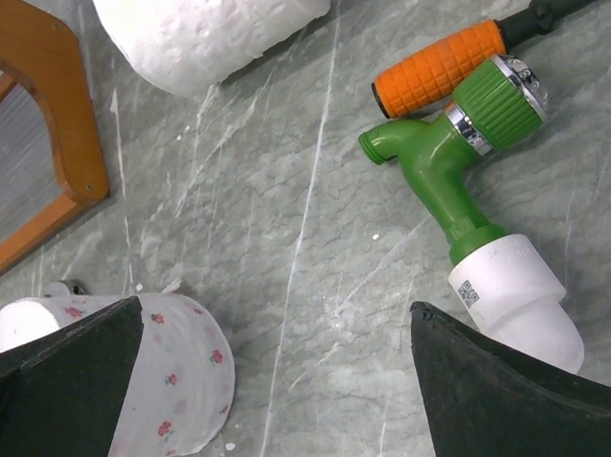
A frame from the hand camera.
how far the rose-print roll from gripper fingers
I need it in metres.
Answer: 0.147 m
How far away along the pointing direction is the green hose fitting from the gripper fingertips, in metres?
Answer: 0.092 m
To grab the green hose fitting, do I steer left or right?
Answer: right
